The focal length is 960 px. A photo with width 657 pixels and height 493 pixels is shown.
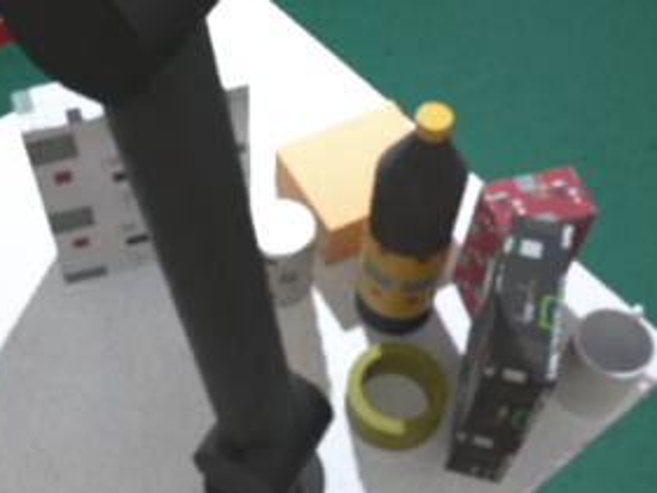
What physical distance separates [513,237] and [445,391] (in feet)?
0.626

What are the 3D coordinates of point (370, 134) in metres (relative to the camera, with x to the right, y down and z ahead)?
(0.048, -0.132, 1.146)

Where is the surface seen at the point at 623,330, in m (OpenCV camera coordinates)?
(0.299, 0.086, 1.018)

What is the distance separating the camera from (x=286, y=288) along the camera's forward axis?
1054mm

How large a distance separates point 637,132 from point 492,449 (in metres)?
1.807

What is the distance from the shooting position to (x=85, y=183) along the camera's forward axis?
96.0 centimetres

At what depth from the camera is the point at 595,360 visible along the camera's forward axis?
1072 millimetres

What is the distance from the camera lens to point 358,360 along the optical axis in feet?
3.296

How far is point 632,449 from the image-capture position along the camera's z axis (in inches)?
80.68

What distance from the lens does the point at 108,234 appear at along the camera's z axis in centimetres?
104.1

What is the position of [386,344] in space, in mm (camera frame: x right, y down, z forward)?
(60, 103, 1018)

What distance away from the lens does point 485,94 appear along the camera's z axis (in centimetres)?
260.2

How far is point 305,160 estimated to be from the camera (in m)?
1.118

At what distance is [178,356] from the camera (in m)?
1.048
